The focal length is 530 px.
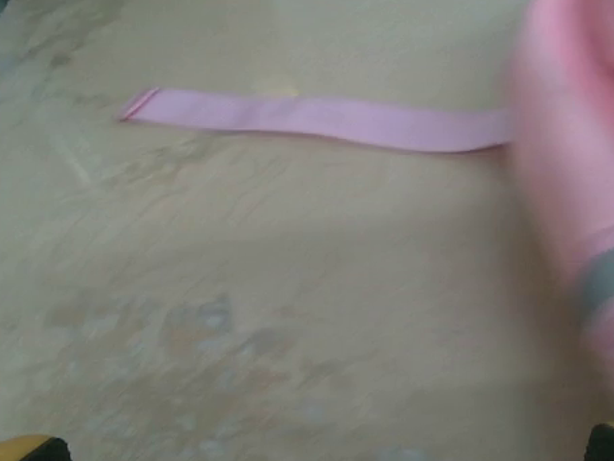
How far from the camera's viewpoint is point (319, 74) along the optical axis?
0.259 m

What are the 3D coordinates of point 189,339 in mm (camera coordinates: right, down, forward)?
(-39, 36, 172)

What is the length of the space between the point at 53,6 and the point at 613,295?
449mm

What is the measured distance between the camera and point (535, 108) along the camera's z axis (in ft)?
0.449

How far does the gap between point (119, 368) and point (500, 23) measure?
0.736 feet

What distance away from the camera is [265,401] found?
0.150 metres

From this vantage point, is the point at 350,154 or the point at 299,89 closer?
the point at 350,154

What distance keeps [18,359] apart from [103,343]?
0.109ft

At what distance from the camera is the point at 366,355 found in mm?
152

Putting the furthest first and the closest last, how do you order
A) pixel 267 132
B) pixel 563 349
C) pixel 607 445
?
pixel 267 132 > pixel 563 349 > pixel 607 445

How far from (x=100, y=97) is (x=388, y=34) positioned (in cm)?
16.2

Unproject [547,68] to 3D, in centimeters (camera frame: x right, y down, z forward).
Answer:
(6.3, -4.3, 13.9)

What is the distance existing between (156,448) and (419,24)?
0.227 m

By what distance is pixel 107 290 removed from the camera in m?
0.197

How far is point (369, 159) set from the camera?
0.209m

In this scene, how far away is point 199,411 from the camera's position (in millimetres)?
153

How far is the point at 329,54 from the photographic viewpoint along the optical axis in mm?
270

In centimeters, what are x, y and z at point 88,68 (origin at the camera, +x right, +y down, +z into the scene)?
(-13.4, -9.9, 33.0)

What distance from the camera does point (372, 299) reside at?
16.5 centimetres

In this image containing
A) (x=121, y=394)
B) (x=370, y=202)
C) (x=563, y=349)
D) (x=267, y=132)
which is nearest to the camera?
(x=563, y=349)

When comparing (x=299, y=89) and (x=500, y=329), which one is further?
(x=299, y=89)

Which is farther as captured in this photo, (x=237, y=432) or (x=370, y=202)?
(x=370, y=202)

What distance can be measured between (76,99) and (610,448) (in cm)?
30.9
